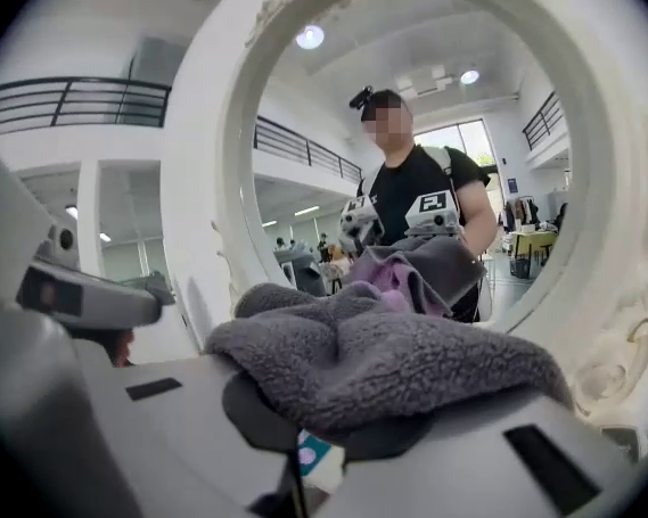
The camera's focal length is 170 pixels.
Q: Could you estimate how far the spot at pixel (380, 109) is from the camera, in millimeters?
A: 428 millimeters
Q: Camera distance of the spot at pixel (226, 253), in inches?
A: 11.8 inches
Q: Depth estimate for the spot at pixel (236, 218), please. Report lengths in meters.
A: 0.275 meters
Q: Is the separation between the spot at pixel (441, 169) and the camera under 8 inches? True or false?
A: False
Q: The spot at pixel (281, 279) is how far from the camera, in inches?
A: 11.4 inches
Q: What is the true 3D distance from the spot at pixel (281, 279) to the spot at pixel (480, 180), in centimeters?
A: 60.9 centimeters
